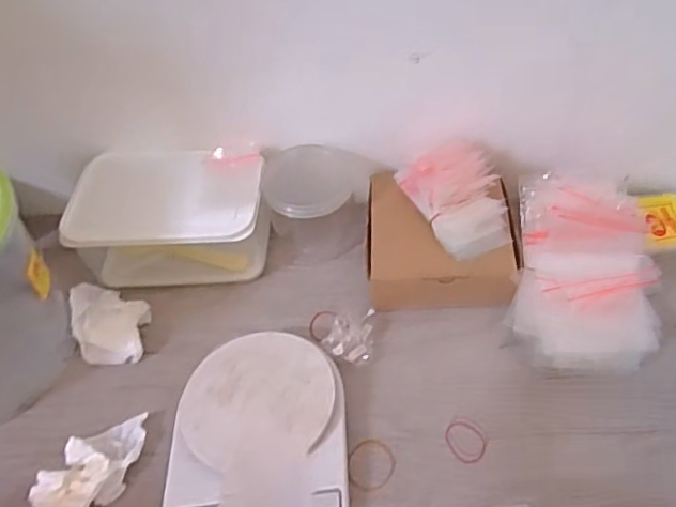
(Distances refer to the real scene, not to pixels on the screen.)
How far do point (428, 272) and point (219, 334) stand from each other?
23.2cm

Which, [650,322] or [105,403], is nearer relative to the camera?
[650,322]

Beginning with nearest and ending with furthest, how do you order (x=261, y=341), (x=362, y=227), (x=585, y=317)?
(x=585, y=317), (x=261, y=341), (x=362, y=227)

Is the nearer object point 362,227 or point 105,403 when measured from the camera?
point 105,403

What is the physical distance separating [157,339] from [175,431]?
117 millimetres

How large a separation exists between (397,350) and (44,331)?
0.35 metres

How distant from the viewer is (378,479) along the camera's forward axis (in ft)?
1.78

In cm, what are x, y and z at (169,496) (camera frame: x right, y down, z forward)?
(-13.4, 20.3, 54.0)

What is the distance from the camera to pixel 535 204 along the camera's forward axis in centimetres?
60.5

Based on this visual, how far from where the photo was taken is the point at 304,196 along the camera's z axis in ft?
2.26

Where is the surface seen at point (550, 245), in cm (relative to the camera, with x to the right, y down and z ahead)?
(22.5, -0.8, 59.9)

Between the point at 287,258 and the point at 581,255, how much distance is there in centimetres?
33.1

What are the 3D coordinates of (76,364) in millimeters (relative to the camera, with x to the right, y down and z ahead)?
(-253, 109, 658)

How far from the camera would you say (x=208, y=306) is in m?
0.68

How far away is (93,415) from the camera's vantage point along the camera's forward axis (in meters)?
0.62

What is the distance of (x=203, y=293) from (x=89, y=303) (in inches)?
4.25

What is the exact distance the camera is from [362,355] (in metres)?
0.60

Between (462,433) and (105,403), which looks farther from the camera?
(105,403)

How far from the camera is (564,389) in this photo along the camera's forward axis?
55.7cm

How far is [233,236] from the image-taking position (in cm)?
62.7

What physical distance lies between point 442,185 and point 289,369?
0.24 meters

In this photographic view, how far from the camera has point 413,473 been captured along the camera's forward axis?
54.2cm

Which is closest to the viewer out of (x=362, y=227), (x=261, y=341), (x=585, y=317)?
(x=585, y=317)
